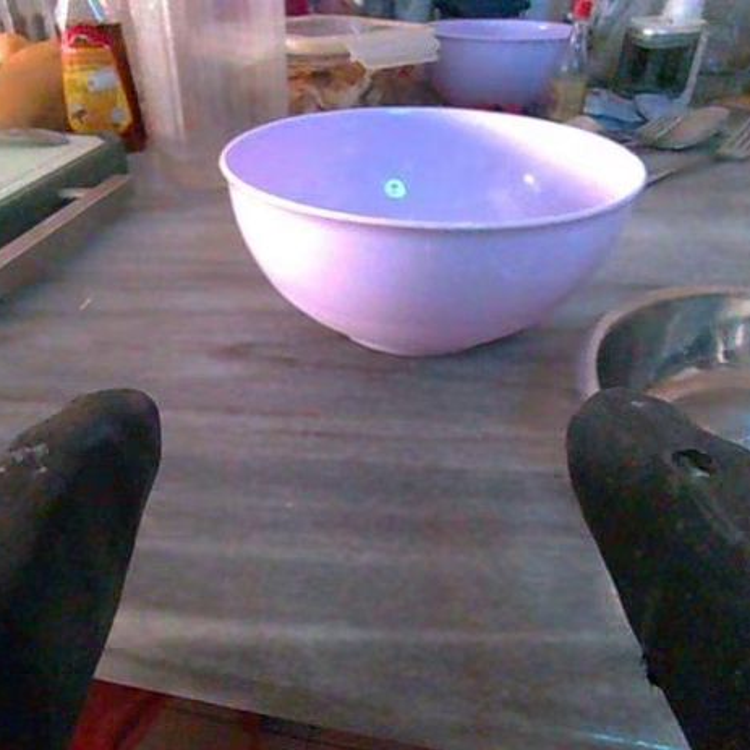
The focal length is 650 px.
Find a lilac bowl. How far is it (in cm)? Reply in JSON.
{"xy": [433, 227], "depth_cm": 16.5}
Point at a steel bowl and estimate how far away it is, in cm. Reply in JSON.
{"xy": [726, 349], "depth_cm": 20.7}
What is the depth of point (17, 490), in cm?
6.6
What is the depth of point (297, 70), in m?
0.44
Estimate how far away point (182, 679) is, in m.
0.14
